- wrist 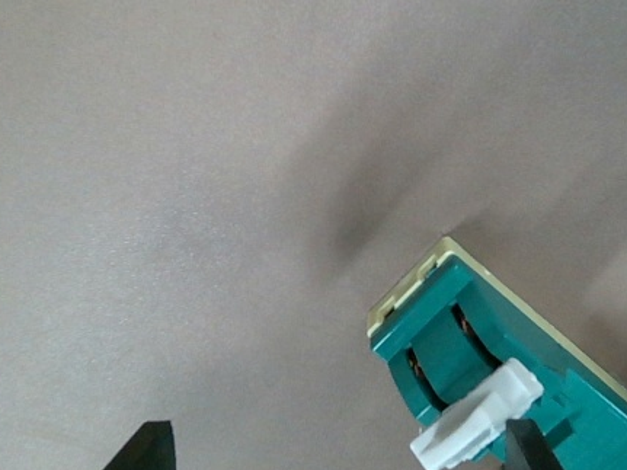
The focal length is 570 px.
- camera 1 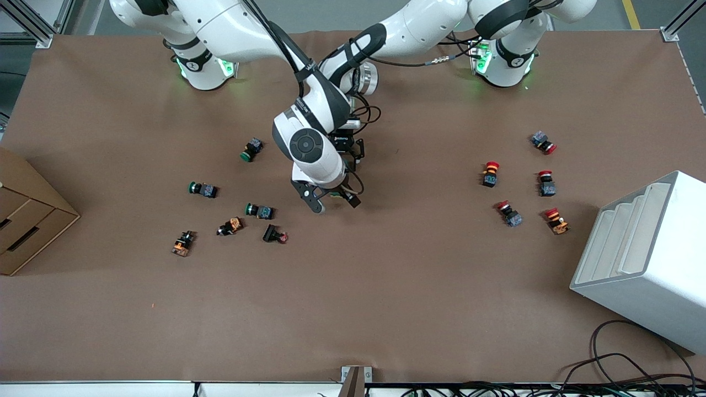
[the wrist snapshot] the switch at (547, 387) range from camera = 16.6cm
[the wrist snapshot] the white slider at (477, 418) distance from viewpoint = 15.5cm
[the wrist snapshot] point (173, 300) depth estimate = 22.6cm
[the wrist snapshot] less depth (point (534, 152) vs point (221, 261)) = Point (534, 152)
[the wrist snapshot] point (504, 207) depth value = 19.7cm
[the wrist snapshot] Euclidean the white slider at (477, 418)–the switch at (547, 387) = 2.8cm
